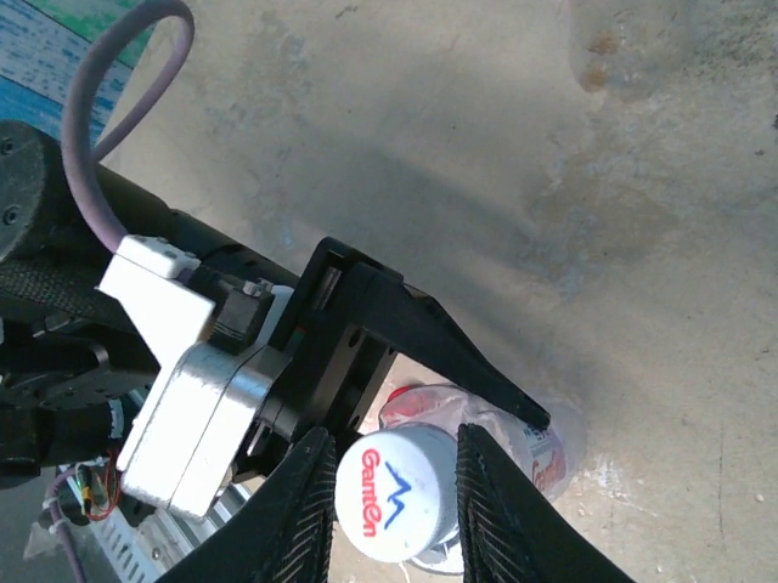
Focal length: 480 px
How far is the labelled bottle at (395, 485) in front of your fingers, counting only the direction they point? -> Roughly 1.3 cm.
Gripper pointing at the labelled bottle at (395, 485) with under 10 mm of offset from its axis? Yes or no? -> No
